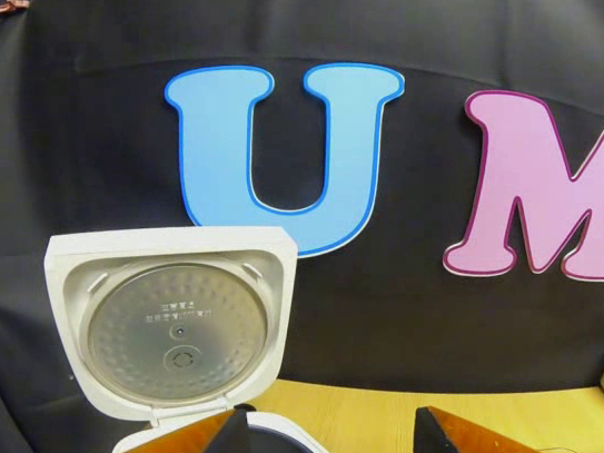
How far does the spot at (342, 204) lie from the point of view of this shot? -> Approx. 49.5cm
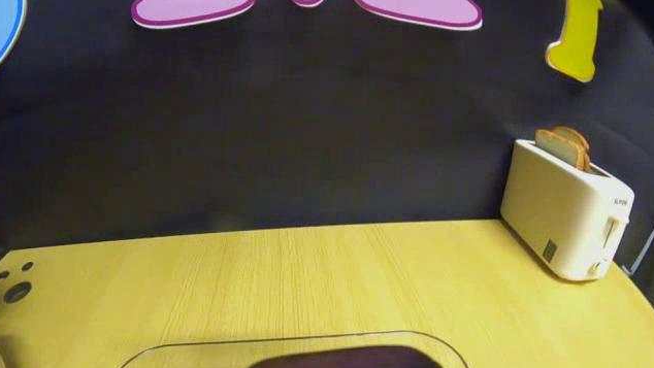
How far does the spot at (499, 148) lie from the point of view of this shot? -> Approx. 46.2cm
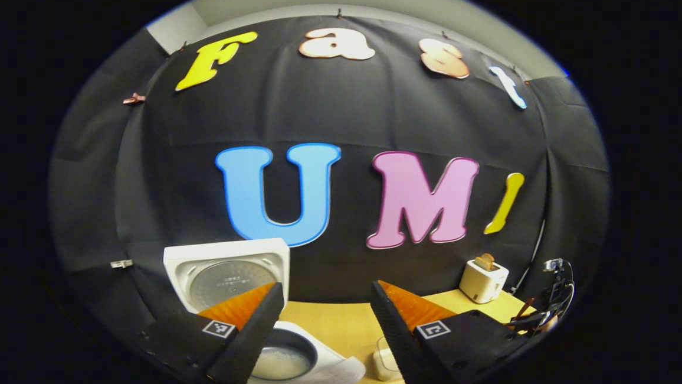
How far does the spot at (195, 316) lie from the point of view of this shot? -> Approx. 5.4cm
